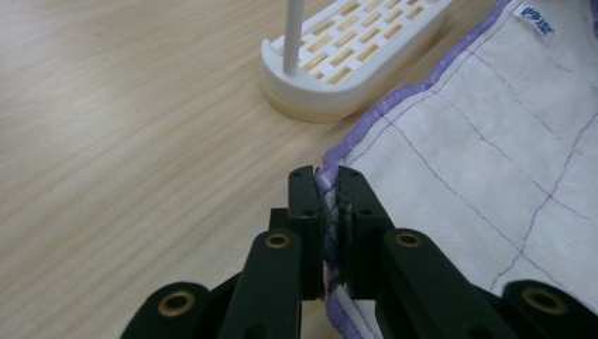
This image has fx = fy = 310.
the hem seen at [327, 185] depth estimate: 101 millimetres.
the point at [157, 223] depth estimate: 139 millimetres.
the point at [412, 14] depth estimate: 220 millimetres.
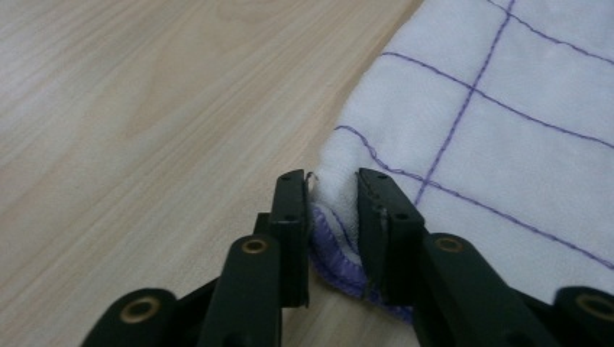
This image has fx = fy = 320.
the point at [160, 201] depth estimate: 116 millimetres.
the stitched purple hem seen at [333, 250] depth estimate: 90 millimetres.
the point at [249, 243] depth estimate: 69 millimetres.
